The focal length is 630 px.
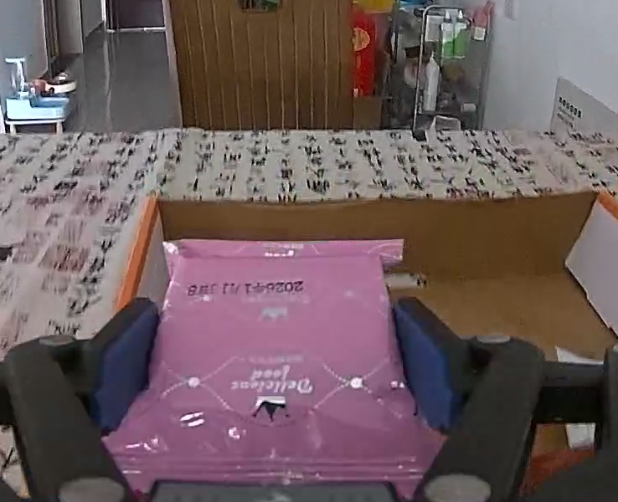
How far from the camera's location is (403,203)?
0.413 meters

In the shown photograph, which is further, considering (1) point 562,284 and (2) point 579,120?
(2) point 579,120

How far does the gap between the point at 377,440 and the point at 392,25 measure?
239.0cm

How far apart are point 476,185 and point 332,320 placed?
48.3 cm

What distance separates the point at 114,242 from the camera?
1.563 feet

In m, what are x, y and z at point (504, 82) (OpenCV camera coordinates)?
(0.640, -0.531, 1.913)

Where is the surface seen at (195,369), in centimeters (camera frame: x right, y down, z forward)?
(-2.4, 2.6, 13.2)

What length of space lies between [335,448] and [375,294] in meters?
0.044

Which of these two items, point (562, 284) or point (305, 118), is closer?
point (562, 284)

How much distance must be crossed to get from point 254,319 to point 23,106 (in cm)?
279.8

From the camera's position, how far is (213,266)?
0.516 feet

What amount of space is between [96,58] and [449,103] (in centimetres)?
242.5

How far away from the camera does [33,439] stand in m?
0.072

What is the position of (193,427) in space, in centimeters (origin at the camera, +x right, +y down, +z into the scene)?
(-2.3, 3.6, 12.1)

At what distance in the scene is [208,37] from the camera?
1104 mm

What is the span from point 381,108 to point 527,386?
2147 mm

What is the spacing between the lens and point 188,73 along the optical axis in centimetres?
111.4

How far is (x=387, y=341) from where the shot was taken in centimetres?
13.9

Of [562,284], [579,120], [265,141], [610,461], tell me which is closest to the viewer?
[610,461]

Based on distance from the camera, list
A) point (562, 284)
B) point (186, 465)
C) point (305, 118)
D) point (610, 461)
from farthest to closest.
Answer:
point (305, 118) → point (562, 284) → point (186, 465) → point (610, 461)

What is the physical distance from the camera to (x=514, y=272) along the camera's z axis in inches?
17.83

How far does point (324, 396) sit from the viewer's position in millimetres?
127

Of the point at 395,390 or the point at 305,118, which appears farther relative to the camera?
the point at 305,118
